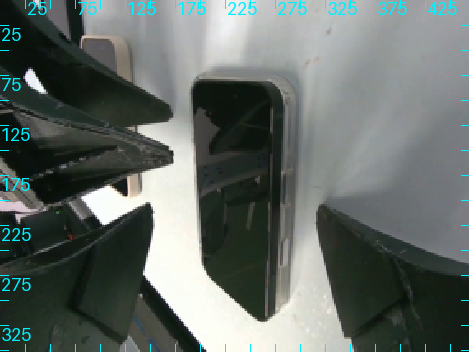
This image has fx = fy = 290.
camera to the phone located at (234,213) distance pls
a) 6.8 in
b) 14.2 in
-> a) 6.8 in
